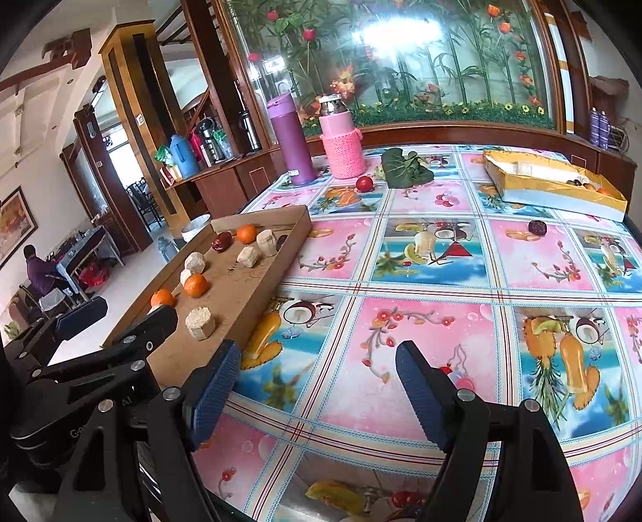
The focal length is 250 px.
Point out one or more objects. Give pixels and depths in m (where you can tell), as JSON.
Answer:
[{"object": "flat cardboard tray", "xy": [299, 229], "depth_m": 0.328}, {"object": "yellow box", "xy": [554, 184]}, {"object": "loose dark plum", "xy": [536, 227]}, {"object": "red fruit", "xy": [365, 184], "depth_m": 0.433}]

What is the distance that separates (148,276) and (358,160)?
8.731 ft

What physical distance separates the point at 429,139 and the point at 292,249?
118.1 cm

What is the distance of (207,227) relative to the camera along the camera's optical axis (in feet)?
1.407

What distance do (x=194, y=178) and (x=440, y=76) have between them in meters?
1.708

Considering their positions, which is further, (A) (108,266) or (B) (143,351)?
(A) (108,266)

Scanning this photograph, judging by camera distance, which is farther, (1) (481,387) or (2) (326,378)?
(2) (326,378)

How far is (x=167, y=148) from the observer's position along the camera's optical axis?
157.7 centimetres

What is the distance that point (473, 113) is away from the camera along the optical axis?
0.975 m

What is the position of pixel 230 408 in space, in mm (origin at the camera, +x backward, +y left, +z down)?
(-171, 74, 121)

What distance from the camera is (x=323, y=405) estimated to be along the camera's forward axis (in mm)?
160

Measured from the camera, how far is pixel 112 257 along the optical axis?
120.87 inches

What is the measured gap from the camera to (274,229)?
15.72 inches

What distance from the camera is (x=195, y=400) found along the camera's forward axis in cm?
6.5

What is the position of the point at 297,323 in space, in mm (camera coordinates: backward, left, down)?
(-234, 22, 60)

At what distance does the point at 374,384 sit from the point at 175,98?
259.2 cm

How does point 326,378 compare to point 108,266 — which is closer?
point 326,378

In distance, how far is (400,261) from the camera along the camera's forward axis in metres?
0.269
